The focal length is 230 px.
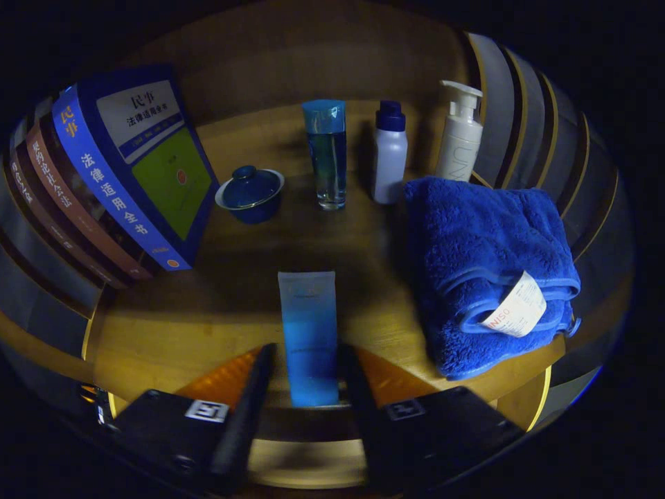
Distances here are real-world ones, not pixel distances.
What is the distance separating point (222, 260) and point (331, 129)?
0.579 feet

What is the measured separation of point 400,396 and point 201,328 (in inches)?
6.77

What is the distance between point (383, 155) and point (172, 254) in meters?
0.238

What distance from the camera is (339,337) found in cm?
16.0

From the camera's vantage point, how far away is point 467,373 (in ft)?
0.347

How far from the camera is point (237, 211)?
218 mm

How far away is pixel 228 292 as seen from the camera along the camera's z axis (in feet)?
0.616

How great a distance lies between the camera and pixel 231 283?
0.194m

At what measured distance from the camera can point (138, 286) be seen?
186 mm

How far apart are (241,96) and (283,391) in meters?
0.351

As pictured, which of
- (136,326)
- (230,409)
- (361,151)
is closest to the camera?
(230,409)

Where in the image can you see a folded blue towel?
(483, 271)

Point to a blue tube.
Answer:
(308, 333)

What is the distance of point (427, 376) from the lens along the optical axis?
5.35 inches

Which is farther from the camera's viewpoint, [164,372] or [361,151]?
[361,151]

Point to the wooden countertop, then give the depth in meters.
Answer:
(185, 326), 0.164 meters

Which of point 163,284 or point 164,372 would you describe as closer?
point 164,372

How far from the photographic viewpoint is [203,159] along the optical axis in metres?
0.254

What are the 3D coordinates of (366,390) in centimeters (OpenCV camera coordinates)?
(1.7, 7.2, 8.3)

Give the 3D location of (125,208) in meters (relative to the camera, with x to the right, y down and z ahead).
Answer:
(-0.174, -0.044, 0.129)
